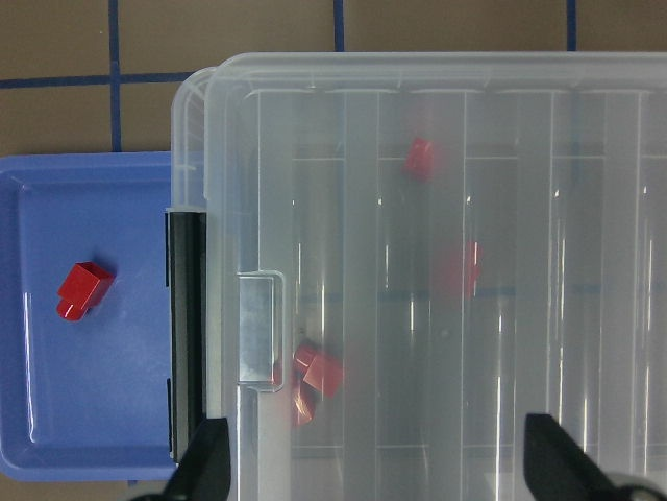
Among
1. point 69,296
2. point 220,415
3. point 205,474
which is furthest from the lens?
point 69,296

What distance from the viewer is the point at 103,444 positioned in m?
0.513

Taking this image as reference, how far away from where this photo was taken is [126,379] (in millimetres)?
512

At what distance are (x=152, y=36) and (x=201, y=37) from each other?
5.2 cm

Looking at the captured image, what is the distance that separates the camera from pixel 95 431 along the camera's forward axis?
51.3cm

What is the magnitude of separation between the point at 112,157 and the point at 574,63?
1.369 feet

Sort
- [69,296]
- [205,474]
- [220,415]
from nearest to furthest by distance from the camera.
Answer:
[205,474] → [220,415] → [69,296]

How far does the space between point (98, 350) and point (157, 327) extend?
6.8 centimetres

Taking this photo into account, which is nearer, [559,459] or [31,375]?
[559,459]

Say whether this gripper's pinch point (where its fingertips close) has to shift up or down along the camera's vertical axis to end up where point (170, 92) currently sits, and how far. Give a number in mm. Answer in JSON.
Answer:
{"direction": "up", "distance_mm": 226}

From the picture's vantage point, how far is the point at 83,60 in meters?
0.509

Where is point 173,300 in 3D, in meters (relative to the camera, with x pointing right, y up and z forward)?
(-0.106, -0.031, 0.315)

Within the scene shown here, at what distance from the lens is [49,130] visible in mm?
509

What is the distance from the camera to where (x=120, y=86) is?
509 mm

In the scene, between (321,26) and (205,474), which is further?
(321,26)

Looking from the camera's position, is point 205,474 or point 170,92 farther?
point 170,92

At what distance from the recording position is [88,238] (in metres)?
0.508

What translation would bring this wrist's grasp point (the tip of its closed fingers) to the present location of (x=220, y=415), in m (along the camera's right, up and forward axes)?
(-0.088, -0.050, 0.157)

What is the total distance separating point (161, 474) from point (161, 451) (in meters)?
0.023

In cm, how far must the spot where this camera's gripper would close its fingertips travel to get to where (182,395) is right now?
19.3

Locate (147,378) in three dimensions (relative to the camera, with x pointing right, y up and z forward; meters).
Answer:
(-0.200, -0.133, 0.511)

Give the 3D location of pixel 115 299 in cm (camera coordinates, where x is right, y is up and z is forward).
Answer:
(-23.3, -4.9, 51.0)

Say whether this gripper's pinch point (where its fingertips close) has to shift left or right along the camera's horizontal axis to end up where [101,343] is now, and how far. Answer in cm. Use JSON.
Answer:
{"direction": "left", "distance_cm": 26.1}

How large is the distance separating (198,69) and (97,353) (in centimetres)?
31.8

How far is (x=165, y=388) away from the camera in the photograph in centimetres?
51.0

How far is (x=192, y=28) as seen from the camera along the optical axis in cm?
50.8
